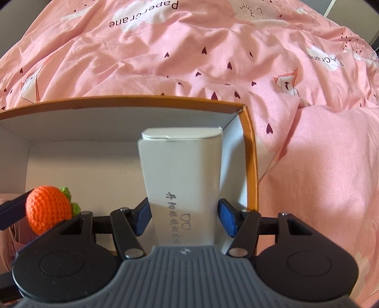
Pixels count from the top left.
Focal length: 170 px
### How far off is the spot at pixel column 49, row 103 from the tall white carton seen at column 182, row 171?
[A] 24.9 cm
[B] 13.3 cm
[B] 13.3 cm

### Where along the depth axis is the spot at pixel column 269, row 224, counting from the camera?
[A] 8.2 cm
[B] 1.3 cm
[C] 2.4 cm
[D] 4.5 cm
[A] 8.2 cm

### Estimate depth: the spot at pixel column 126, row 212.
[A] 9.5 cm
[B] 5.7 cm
[A] 9.5 cm

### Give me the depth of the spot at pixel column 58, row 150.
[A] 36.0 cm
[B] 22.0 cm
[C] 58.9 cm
[B] 22.0 cm

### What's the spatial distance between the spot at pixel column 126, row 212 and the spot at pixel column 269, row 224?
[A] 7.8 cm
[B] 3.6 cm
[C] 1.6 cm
[A] 7.8 cm

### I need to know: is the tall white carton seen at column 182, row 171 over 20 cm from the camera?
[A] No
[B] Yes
[A] No

